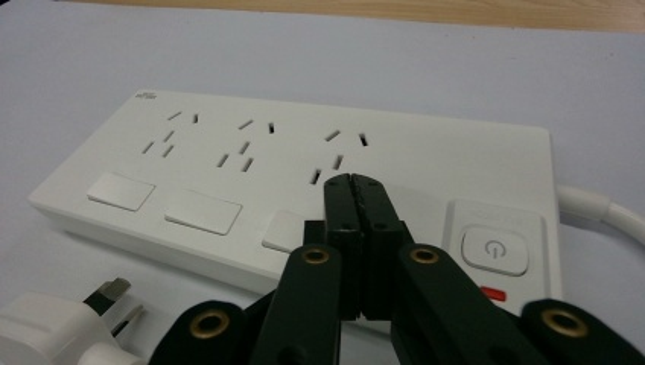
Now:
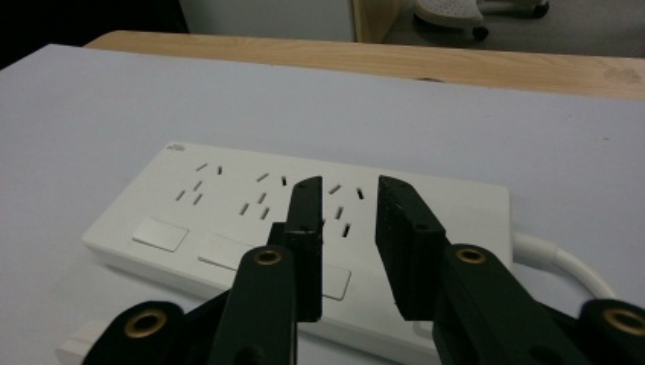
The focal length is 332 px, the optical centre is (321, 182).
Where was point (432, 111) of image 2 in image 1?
[446, 55]
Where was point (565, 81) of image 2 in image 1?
[598, 23]
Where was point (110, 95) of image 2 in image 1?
[80, 48]
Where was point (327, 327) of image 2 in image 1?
hidden
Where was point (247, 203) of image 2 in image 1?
[226, 153]
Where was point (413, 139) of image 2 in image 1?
[424, 85]
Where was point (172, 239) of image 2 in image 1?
[135, 197]
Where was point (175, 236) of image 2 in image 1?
[139, 193]
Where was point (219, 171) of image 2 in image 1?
[195, 119]
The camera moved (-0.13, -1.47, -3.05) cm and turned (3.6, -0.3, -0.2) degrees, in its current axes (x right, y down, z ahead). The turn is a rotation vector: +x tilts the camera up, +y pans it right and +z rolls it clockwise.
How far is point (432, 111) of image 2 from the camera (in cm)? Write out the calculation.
Match in image 1: (446, 55)
Lens distortion: small
Without the rotation = (446, 55) rotated by (-3.6, 0.3, 0.2) degrees = (446, 79)
Disparity in y = 79 − 111 = -32 px
Pixels from centre = 79 − 182 = -103 px
Depth = (focal length × move down − pixels from centre × move ahead) ÷ disparity = (332 × (-1.47) − (-103) × (-3.05)) ÷ (-32) = (-488.04 − 314.15) ÷ (-32) = -802.19 ÷ (-32) = 25.1 cm
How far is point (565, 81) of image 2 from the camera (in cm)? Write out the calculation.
Match in image 1: (598, 23)
Lens distortion: small
Without the rotation = (598, 23) rotated by (-3.6, 0.3, 0.2) degrees = (594, 48)
Disparity in y = 48 − 81 = -33 px
Pixels from centre = 48 − 182 = -134 px
Depth = (focal length × move down − pixels from centre × move ahead) ÷ disparity = (332 × (-1.47) − (-134) × (-3.05)) ÷ (-33) = (-488.04 − 408.7) ÷ (-33) = -896.74 ÷ (-33) = 27.2 cm
